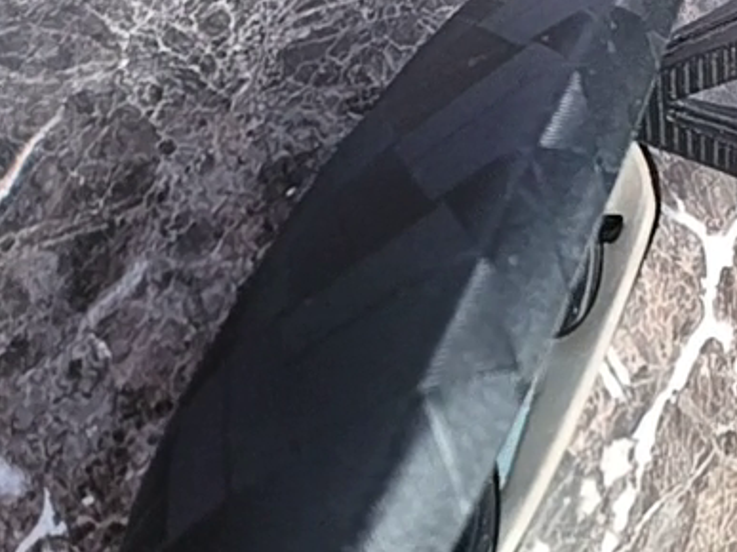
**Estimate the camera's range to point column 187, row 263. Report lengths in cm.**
12.6

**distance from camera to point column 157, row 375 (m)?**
0.119

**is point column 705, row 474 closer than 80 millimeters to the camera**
no

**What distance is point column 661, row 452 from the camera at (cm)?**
17.0

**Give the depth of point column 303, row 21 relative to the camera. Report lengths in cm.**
14.8

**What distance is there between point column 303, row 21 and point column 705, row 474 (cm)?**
17.3

